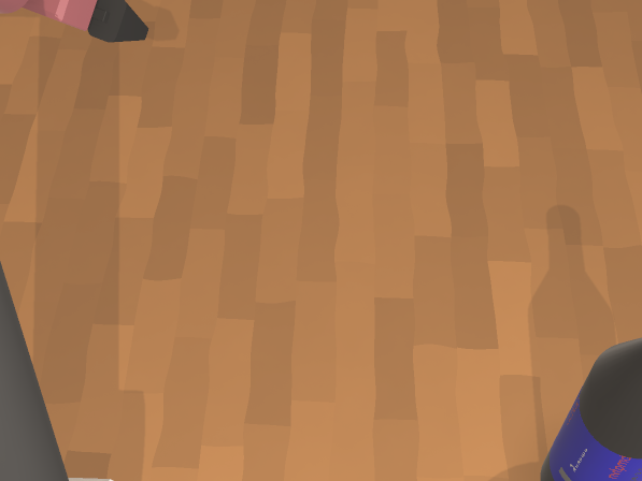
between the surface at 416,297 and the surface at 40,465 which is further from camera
The surface at 416,297 is more distant.
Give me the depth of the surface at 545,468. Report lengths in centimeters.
Close to 77.8cm.
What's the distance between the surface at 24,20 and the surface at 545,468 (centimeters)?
Somewhere around 82.6cm.
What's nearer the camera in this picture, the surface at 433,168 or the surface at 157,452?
Going with the surface at 157,452.
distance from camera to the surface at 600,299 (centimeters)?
Close to 90.5cm.
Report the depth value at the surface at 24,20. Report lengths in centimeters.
Somewhere near 114.8cm.
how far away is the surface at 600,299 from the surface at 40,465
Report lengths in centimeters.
58.6cm or so.
